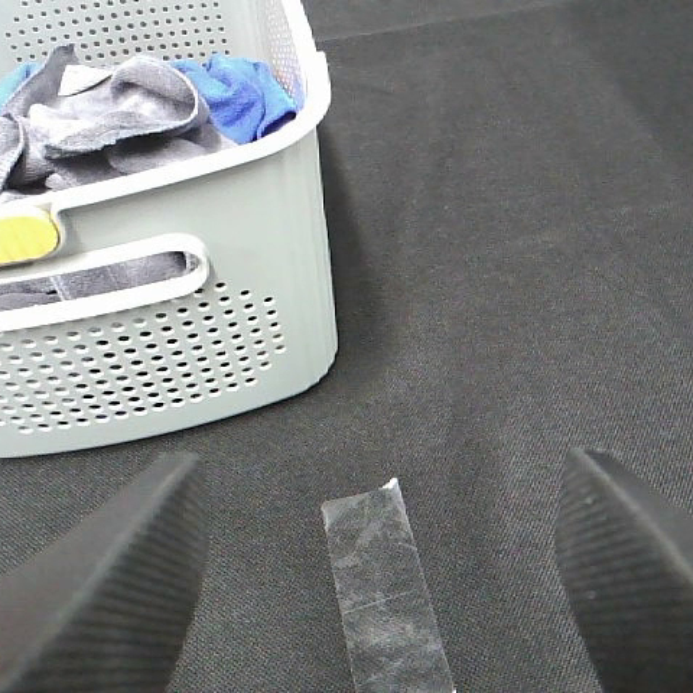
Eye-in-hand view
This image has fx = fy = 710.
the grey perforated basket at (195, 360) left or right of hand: Left.
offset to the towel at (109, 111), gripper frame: Left: 16.9 cm, up: 3.0 cm, forward: 37.8 cm.
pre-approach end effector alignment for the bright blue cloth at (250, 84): Left: 8.6 cm, up: 4.5 cm.
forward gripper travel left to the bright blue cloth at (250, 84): 43.4 cm.
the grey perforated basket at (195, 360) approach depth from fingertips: 24.1 cm.
